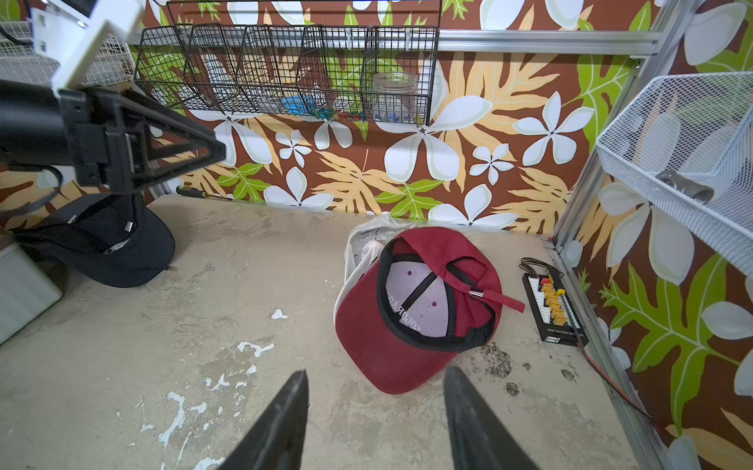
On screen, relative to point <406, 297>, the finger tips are lower.
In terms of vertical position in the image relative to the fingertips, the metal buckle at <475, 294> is further up.
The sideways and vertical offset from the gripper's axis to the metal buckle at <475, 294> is 0.153 m to the right and 0.171 m down.
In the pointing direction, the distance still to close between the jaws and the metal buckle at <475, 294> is 0.265 m.
